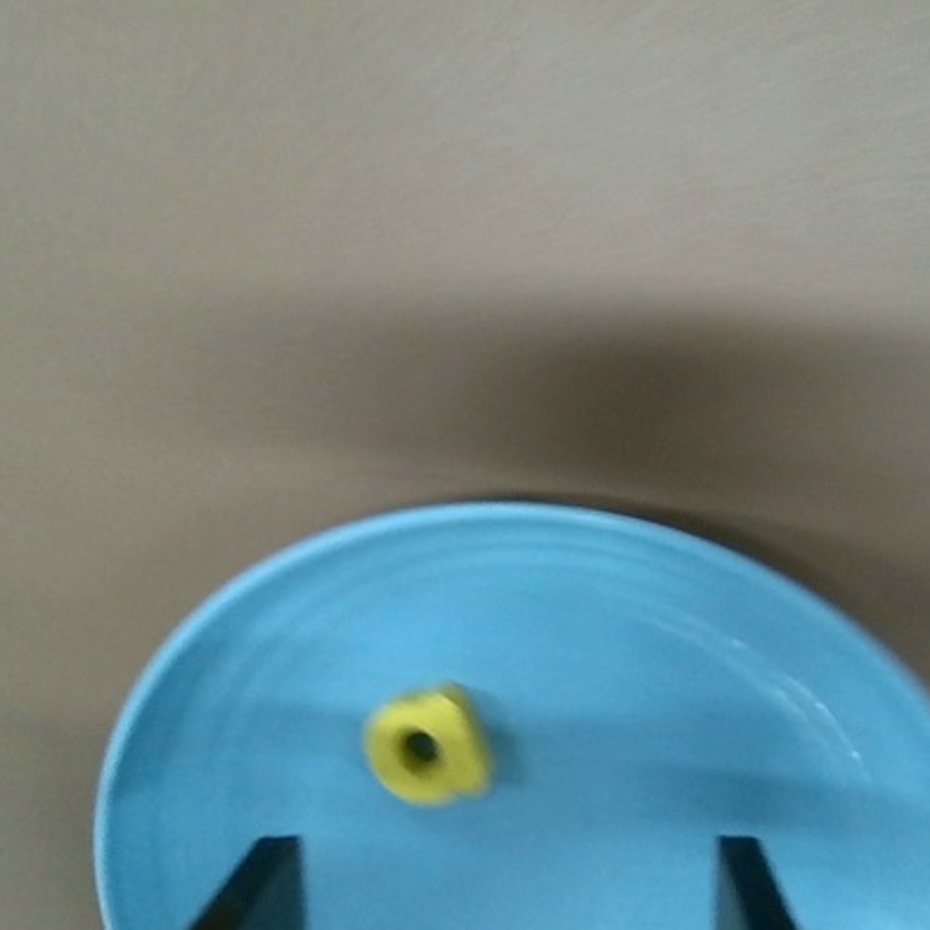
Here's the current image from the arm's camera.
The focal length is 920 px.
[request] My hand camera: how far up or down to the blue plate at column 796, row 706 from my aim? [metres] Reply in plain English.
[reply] 0.023m up in the tool frame.
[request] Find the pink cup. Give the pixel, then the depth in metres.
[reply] I don't see any pink cup in this image.
